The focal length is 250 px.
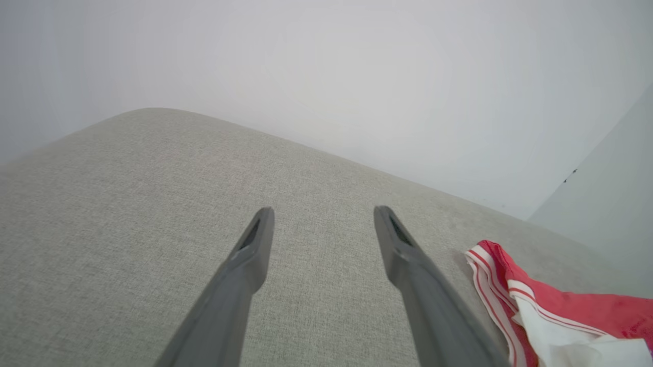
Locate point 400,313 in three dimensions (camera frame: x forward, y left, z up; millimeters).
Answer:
(223, -68, -125)

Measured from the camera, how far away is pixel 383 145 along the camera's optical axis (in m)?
0.649

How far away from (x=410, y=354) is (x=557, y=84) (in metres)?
0.694

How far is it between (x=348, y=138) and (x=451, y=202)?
293 mm

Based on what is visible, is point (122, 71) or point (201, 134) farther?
point (122, 71)

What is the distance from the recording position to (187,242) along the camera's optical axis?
218mm

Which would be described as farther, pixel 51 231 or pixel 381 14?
pixel 381 14

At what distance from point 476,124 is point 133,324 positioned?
71.6 cm

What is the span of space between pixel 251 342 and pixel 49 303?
135 millimetres

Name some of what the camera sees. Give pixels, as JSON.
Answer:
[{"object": "garment", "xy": [550, 316]}]

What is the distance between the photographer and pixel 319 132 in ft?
2.083

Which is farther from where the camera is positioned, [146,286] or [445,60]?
[445,60]

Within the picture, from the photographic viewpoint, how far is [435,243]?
318mm

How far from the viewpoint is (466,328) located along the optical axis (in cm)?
5.5

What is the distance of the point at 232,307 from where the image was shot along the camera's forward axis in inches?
2.60

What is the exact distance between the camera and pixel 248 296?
0.076 meters

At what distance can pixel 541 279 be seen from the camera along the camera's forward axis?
33.0 cm

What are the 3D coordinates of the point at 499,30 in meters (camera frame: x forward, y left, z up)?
(0.508, -0.362, 0.299)
